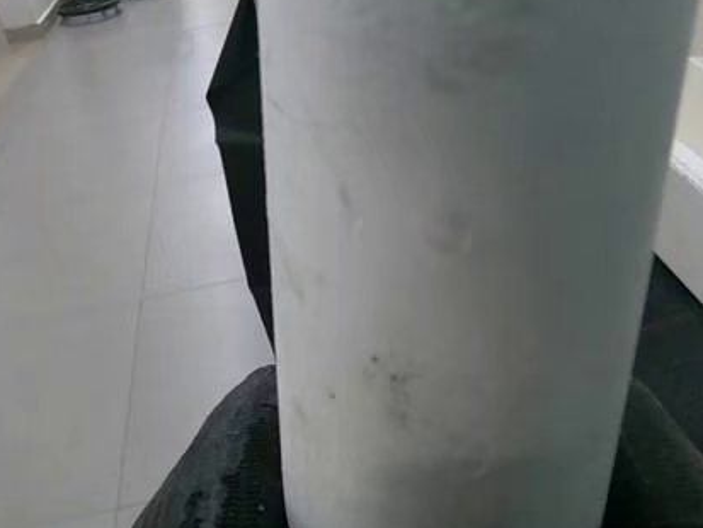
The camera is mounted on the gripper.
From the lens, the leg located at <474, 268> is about 5.4 centimetres away.
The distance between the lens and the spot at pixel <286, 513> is 6.2 centimetres.
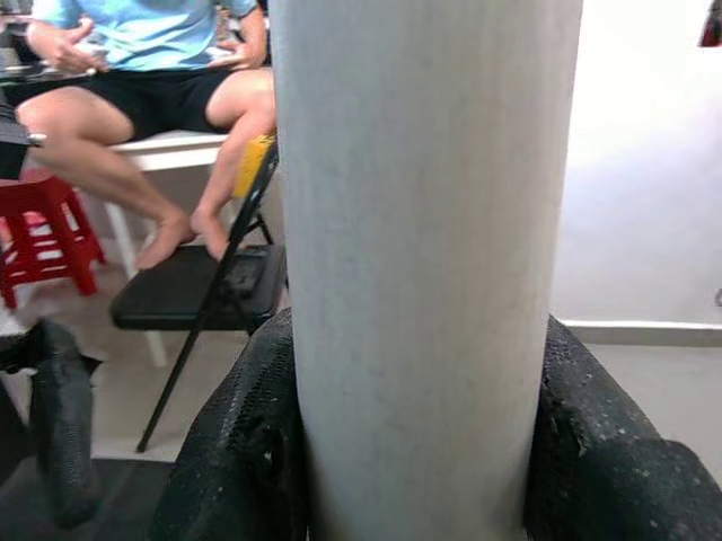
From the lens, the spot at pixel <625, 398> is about 6.1 centimetres away.
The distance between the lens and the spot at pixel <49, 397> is 17.1 centimetres.
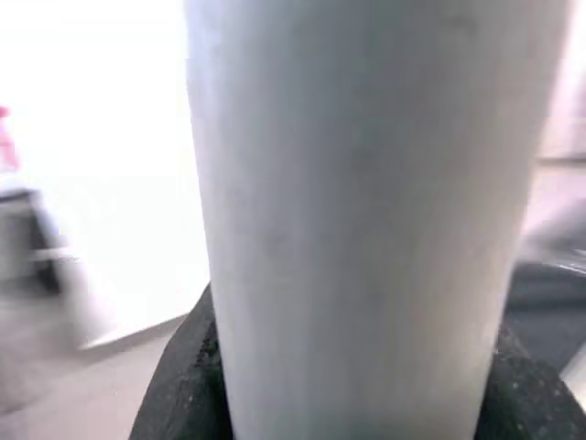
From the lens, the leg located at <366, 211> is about 4.5 centimetres away.
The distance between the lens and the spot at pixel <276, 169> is 4.5 centimetres.
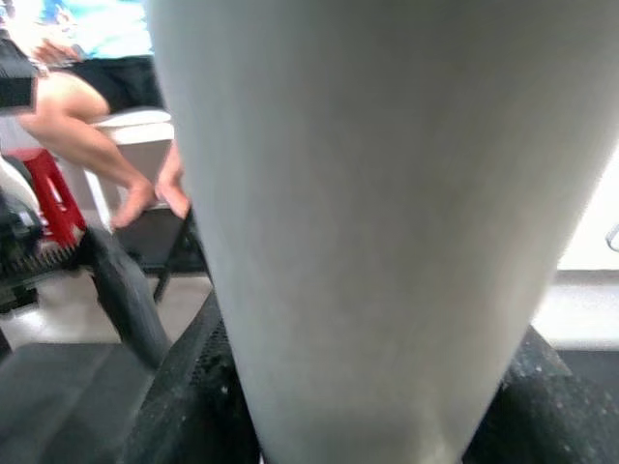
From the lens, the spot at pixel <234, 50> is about 3.9 centimetres away.
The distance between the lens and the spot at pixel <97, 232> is 18.3 centimetres.
